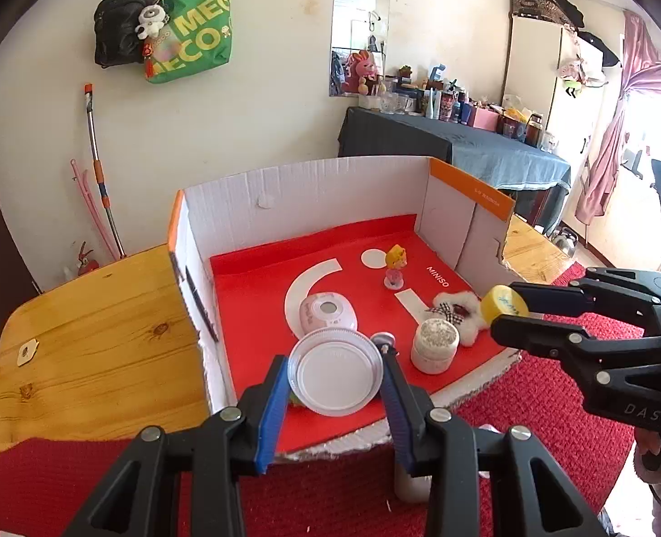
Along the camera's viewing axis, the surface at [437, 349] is 0.183 m out.
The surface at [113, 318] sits 0.242 m from the camera.
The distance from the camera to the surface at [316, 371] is 0.114 m.
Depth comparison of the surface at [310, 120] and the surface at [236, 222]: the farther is the surface at [310, 120].
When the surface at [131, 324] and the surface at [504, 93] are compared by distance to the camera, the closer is the surface at [131, 324].
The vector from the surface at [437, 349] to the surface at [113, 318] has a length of 0.331 m.
